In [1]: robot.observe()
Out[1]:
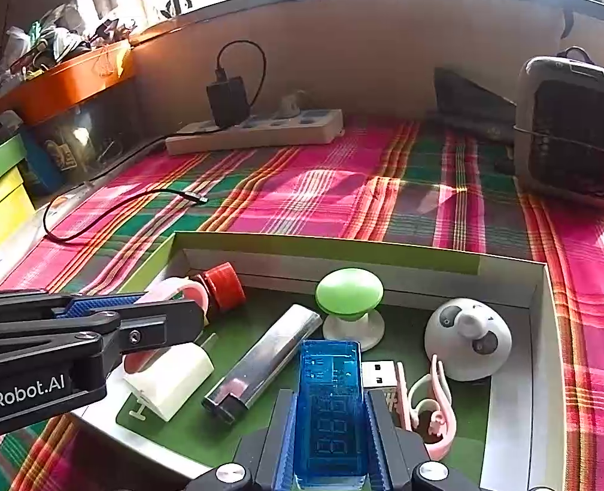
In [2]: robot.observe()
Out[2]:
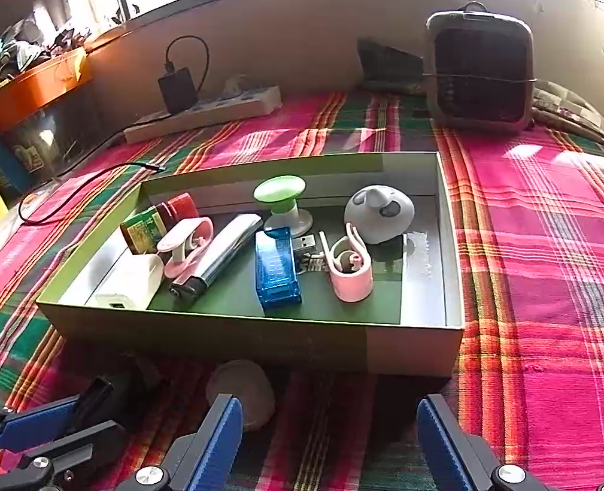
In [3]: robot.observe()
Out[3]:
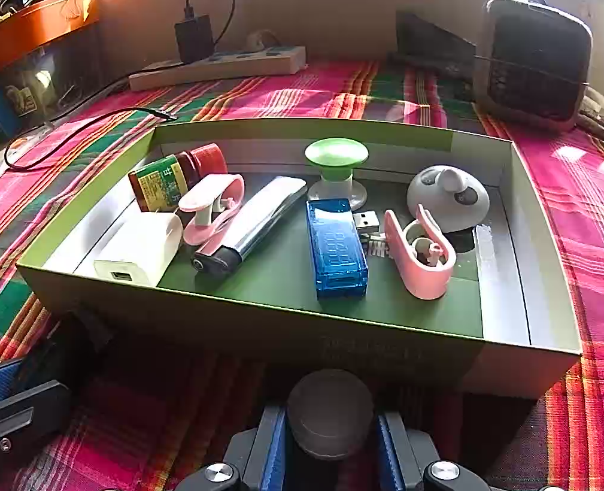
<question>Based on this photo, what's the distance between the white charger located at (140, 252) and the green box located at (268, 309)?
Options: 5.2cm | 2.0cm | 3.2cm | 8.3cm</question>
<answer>8.3cm</answer>
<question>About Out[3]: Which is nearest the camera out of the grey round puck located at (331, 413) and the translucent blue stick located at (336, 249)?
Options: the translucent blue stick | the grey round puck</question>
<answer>the grey round puck</answer>
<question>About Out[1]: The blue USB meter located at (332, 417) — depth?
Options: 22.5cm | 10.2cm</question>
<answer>10.2cm</answer>
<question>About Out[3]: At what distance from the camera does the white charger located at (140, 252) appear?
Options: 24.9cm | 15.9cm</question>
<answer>15.9cm</answer>
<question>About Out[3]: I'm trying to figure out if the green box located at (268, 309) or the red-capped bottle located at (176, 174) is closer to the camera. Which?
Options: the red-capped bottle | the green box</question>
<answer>the green box</answer>
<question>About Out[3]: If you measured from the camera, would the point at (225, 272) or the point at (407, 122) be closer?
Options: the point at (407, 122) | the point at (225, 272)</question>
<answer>the point at (225, 272)</answer>
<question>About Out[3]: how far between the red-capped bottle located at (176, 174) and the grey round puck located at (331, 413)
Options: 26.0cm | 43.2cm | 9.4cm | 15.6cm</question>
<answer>15.6cm</answer>
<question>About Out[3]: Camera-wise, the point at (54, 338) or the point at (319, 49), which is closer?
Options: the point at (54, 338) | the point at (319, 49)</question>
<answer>the point at (54, 338)</answer>
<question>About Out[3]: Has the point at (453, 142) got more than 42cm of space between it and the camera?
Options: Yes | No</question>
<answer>No</answer>
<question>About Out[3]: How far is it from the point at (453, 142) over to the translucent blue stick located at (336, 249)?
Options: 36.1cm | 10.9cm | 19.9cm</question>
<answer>10.9cm</answer>
